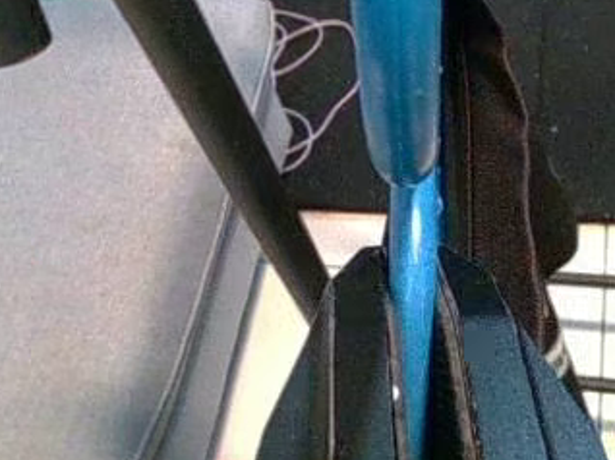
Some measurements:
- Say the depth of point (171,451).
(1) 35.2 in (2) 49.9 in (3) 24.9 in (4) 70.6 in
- 3
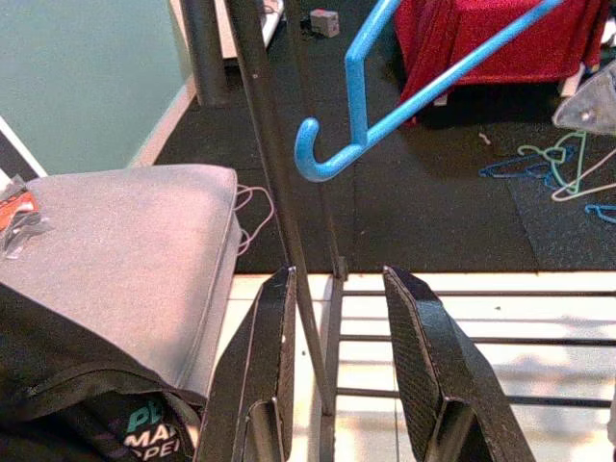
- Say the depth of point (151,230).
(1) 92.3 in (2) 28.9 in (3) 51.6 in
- 2
